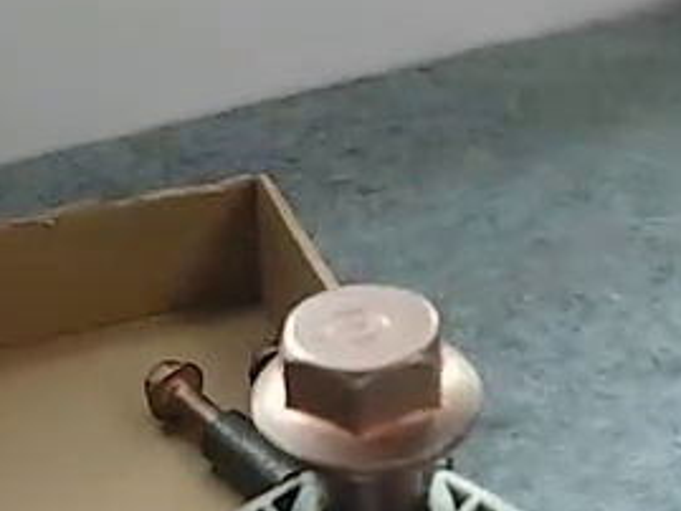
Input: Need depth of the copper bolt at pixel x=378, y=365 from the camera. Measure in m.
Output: 0.097 meters.
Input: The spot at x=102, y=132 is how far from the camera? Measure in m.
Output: 0.521 meters.
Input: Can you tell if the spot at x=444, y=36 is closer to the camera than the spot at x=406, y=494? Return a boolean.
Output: False
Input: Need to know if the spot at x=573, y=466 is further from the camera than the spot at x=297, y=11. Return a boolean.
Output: False
